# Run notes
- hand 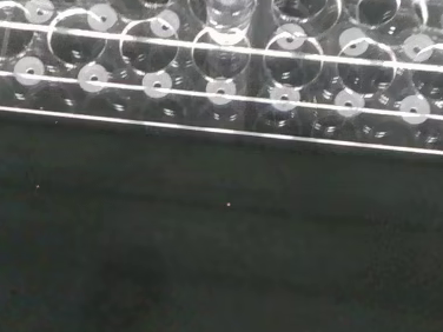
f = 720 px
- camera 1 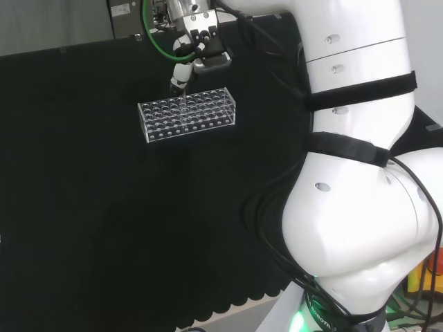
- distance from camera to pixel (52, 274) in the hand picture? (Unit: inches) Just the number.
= 9.9
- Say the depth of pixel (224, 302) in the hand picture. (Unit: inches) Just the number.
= 9.9
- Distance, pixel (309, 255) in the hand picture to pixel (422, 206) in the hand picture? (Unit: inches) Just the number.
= 1.8
